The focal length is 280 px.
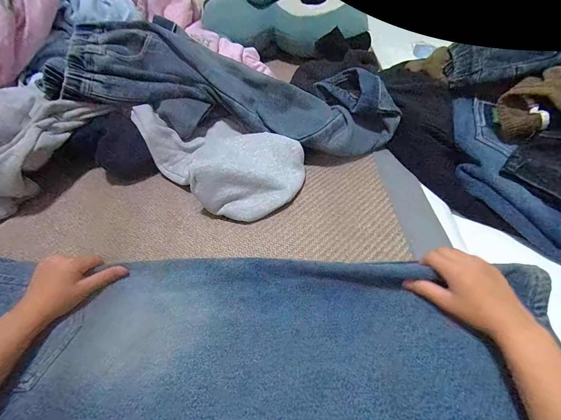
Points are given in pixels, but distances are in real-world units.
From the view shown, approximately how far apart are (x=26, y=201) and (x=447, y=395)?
64.0cm

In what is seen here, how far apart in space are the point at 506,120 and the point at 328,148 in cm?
28.2

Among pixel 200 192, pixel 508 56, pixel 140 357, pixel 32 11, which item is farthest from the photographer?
pixel 32 11

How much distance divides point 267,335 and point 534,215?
39.0cm

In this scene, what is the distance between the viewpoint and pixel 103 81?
48.7 centimetres

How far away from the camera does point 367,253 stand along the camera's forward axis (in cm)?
38.9

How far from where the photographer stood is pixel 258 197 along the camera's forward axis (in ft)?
1.424

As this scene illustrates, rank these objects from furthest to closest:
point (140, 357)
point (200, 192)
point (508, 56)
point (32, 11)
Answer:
point (32, 11)
point (508, 56)
point (200, 192)
point (140, 357)

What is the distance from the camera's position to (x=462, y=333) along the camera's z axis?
0.293 metres

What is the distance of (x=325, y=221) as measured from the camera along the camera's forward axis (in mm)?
429

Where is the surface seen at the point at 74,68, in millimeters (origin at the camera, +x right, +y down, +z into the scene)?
(-352, -242, 487)

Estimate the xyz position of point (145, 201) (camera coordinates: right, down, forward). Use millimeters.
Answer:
(-225, -15, 475)

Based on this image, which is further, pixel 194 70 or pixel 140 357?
pixel 194 70

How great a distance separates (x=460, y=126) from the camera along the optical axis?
49.7 cm

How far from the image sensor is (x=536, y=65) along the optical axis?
462 mm

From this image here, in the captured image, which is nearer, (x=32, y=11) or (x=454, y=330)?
(x=454, y=330)

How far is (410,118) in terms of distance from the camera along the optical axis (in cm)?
52.2

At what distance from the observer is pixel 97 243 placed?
1.374ft

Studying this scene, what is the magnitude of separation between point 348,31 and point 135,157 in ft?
2.205

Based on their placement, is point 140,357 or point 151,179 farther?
point 151,179

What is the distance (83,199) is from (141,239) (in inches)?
6.21

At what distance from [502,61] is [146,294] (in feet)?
2.173

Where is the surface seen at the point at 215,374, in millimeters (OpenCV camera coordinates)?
(-64, 162, 281)
